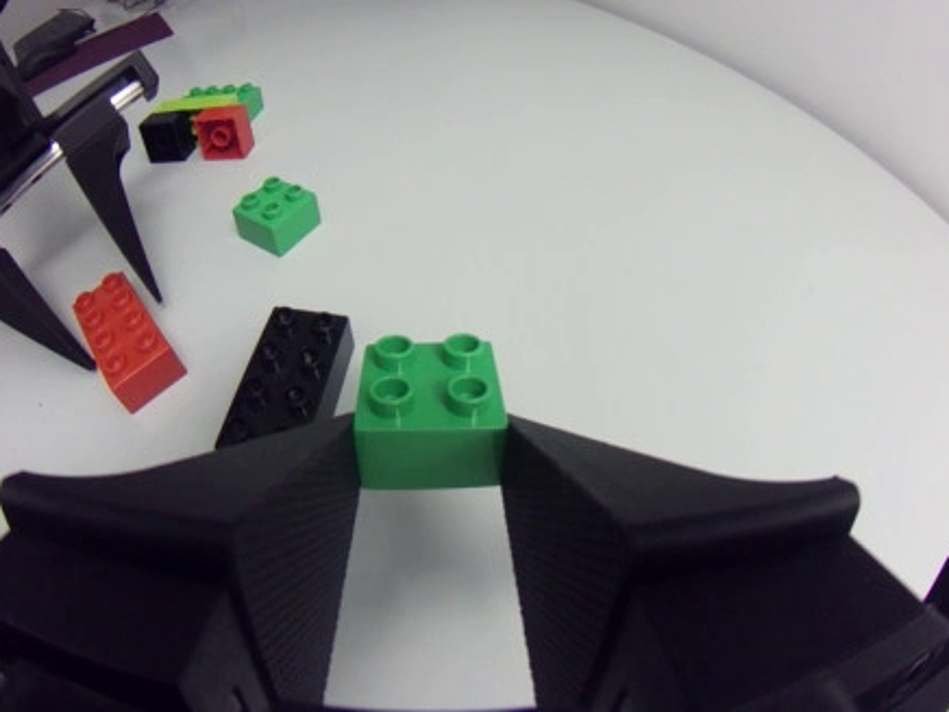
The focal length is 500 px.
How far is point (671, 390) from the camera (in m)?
0.183
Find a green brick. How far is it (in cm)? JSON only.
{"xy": [429, 408], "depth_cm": 10.3}
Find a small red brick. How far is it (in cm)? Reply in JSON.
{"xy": [140, 364], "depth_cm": 16.5}
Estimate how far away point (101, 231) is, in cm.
25.1
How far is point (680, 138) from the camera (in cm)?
32.5
